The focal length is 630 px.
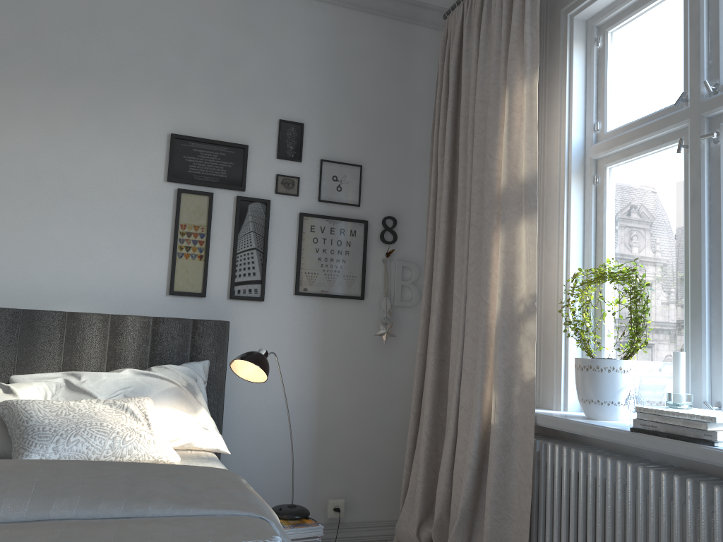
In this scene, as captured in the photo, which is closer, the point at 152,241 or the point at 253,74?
the point at 152,241

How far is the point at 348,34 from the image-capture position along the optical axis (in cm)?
332

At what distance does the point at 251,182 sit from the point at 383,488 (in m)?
1.68

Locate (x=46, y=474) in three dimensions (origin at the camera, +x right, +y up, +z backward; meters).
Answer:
(-0.78, -0.48, -1.56)

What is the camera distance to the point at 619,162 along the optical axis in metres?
2.39

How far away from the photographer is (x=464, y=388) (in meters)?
2.59

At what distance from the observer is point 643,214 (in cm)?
228

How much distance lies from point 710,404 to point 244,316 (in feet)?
6.50

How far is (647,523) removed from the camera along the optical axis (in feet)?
6.12

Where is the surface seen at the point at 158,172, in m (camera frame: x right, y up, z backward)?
(-0.95, 0.52, -2.93)

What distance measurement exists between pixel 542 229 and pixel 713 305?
80 cm

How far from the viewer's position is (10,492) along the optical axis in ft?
4.67

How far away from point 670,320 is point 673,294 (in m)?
0.09

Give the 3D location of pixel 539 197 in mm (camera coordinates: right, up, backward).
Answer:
(750, 357, -2644)

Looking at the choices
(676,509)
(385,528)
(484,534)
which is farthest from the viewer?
(385,528)

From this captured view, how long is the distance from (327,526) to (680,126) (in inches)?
91.6

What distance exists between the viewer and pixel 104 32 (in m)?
2.90

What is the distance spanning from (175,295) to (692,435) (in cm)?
218

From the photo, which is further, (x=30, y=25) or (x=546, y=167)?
(x=30, y=25)

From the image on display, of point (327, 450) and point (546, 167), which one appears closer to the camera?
point (546, 167)

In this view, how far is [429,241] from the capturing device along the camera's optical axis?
3.04 metres

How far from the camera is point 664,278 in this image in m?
2.17

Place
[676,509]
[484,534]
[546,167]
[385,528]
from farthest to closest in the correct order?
[385,528]
[546,167]
[484,534]
[676,509]
